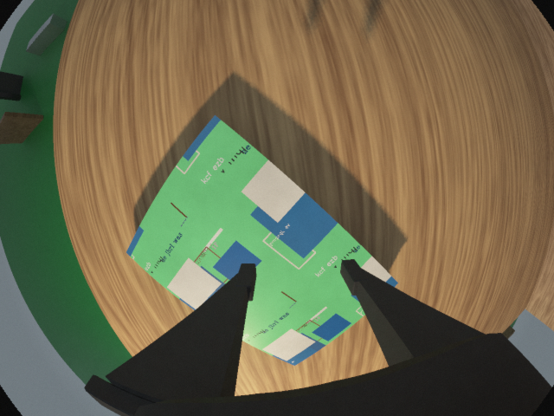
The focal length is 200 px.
depth of the surface at (445, 181)
Use cm. 16.2
depth of the book near (260, 227)
Use cm. 14.7
depth of the surface at (325, 302)
Use cm. 16.3
depth of the surface at (118, 220)
Use cm. 16.3
depth of the surface at (199, 211)
Use cm. 14.4
depth of the surface at (480, 134)
Use cm. 15.0
Quick check: how far is the surface at (479, 213) from the book near (260, 227), in cm? 27.3
